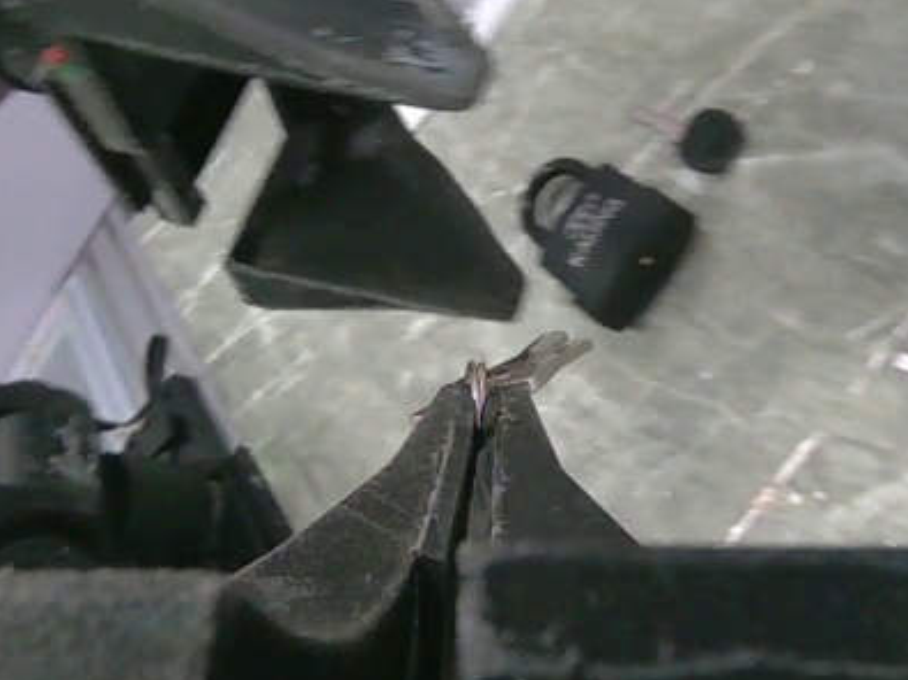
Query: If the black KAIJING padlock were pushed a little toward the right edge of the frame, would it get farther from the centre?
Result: yes
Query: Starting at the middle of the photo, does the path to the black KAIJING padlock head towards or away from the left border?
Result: away from
